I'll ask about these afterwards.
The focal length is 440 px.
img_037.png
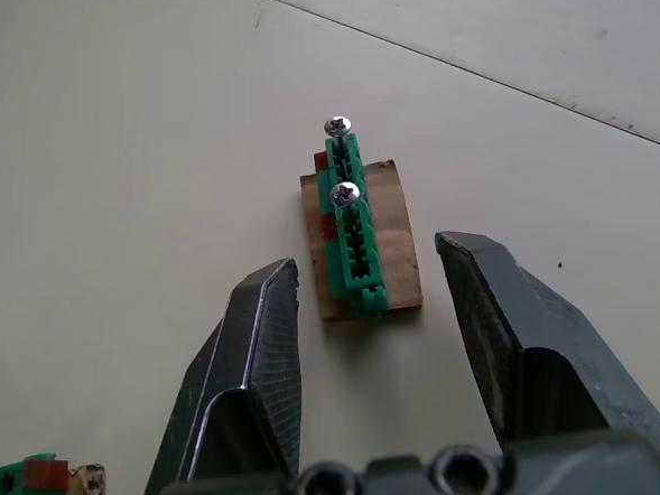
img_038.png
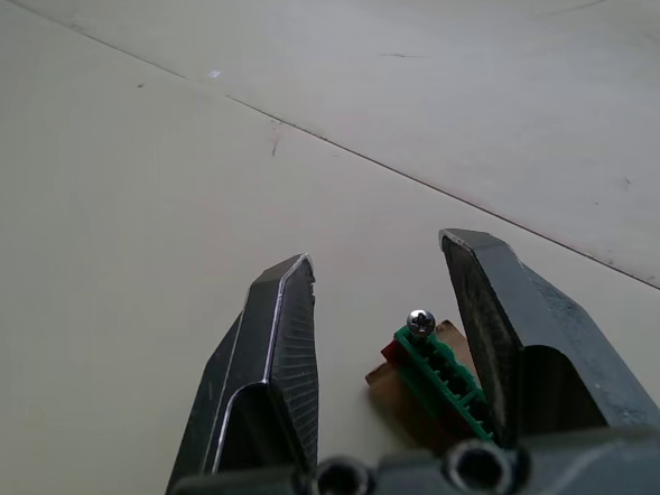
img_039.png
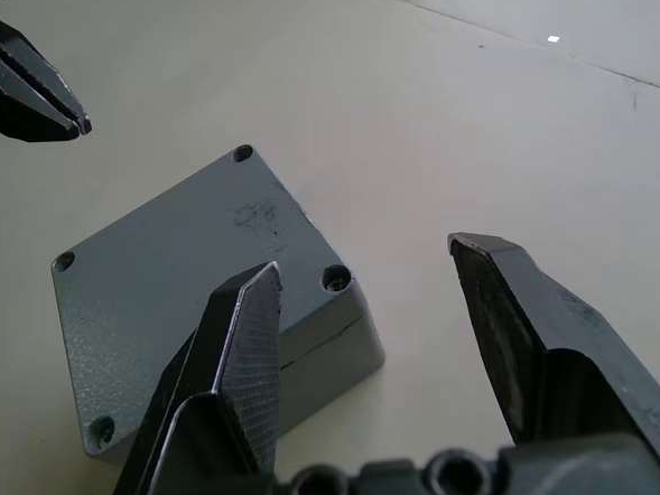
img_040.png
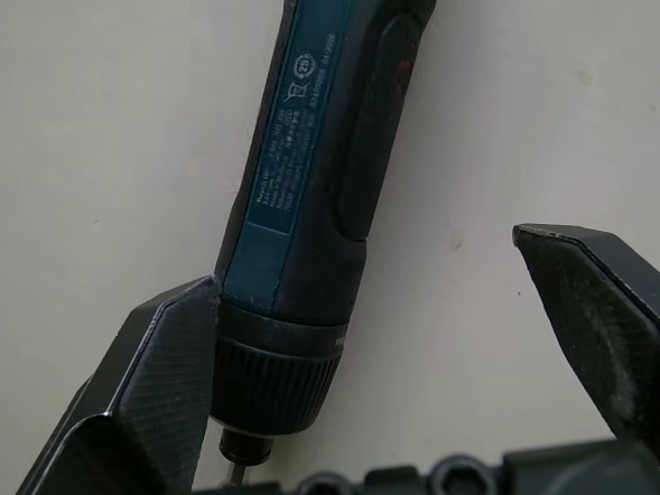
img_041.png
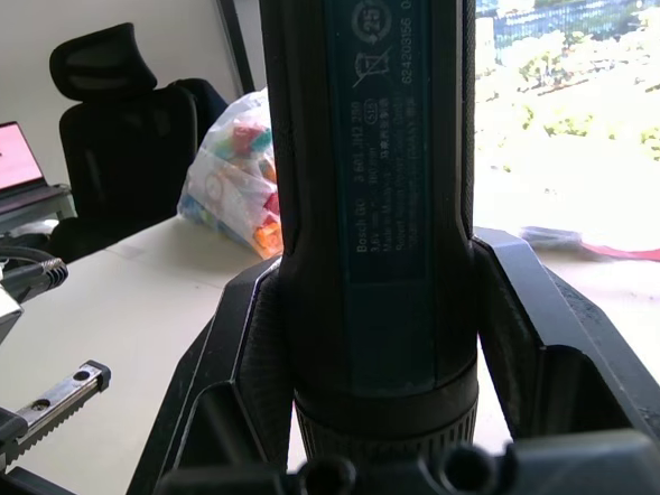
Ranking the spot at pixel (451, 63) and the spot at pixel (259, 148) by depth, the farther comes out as the spot at pixel (259, 148).
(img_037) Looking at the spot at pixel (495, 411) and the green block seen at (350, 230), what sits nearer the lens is the spot at pixel (495, 411).
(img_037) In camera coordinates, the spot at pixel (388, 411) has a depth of 0.099 m.
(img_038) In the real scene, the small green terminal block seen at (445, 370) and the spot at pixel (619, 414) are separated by 0.047 m, point to point.
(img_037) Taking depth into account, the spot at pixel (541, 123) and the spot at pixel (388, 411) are 0.089 m apart.
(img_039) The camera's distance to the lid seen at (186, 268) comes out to 0.130 m.
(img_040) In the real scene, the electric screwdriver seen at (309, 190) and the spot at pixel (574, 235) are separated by 0.056 m, point to point.
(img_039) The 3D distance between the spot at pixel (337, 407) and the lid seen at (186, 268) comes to 0.065 m.
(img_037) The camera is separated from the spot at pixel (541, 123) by 0.122 m.
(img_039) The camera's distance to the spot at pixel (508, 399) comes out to 0.076 m.
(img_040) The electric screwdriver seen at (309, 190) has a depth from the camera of 0.104 m.
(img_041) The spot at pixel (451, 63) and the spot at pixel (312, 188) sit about 0.028 m from each other.
